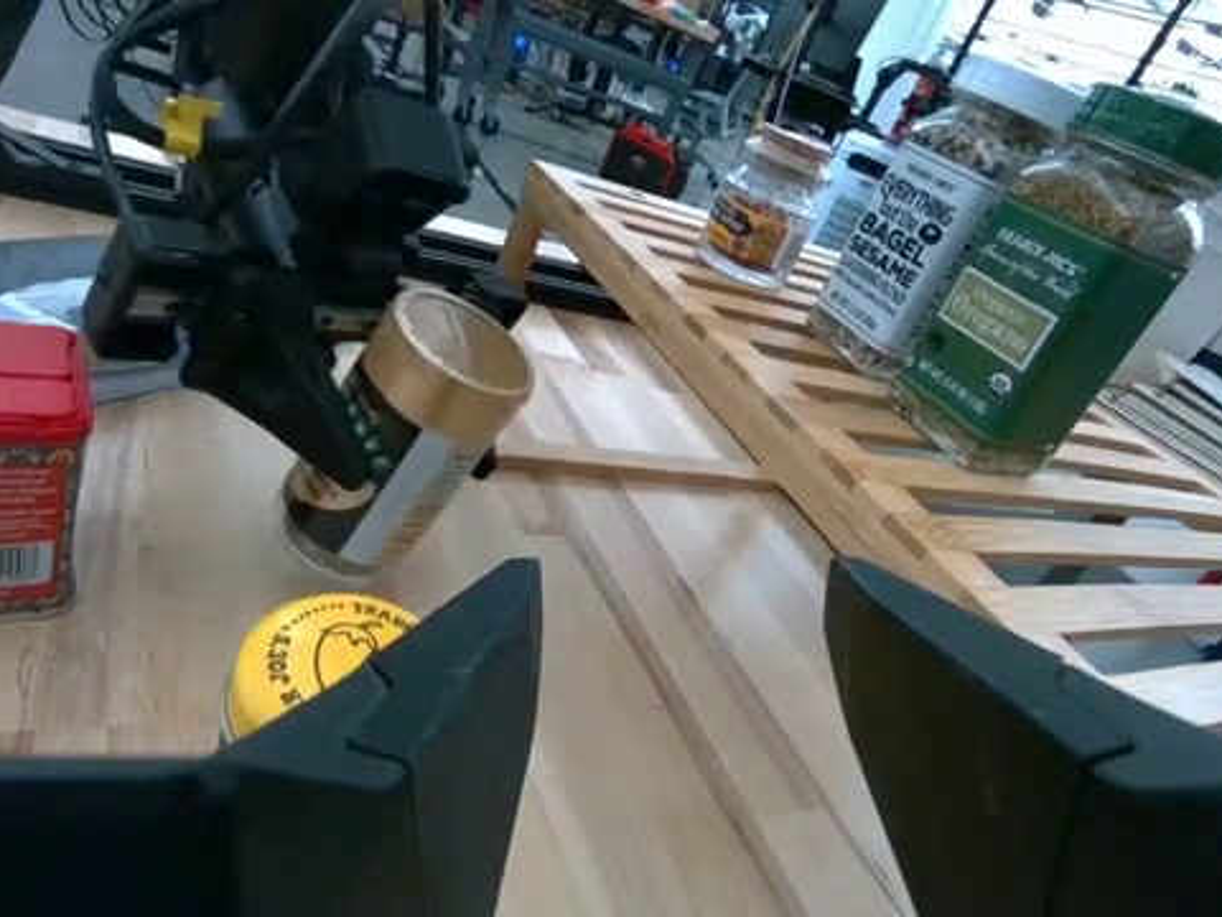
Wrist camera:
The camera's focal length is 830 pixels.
With the lid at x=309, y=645 as the reference, the green-lidded jar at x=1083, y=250 lies to the right in the picture.
Considering only the image's vertical axis, the way the lid lies from the green-lidded jar is down.
